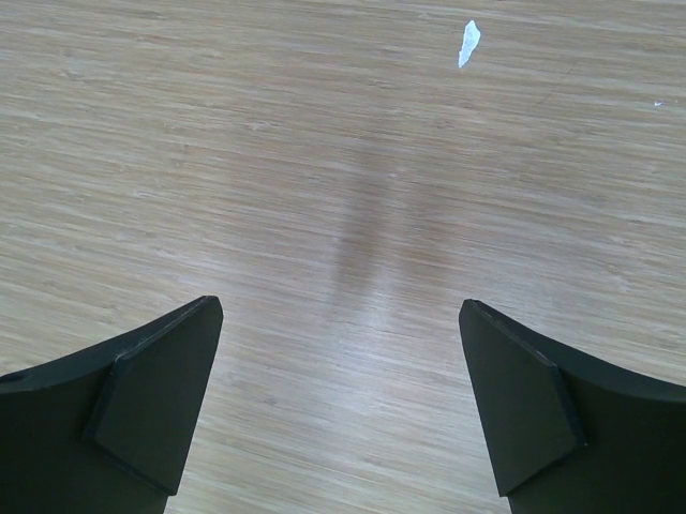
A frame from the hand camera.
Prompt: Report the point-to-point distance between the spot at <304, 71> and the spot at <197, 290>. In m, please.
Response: 0.173 m

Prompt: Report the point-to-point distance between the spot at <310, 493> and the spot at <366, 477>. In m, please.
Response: 0.044 m

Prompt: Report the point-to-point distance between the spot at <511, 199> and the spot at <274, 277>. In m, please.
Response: 0.166 m

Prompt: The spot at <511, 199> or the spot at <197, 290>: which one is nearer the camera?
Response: the spot at <511, 199>

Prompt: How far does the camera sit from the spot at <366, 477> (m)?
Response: 0.293 m

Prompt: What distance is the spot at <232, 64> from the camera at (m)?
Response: 0.292 m

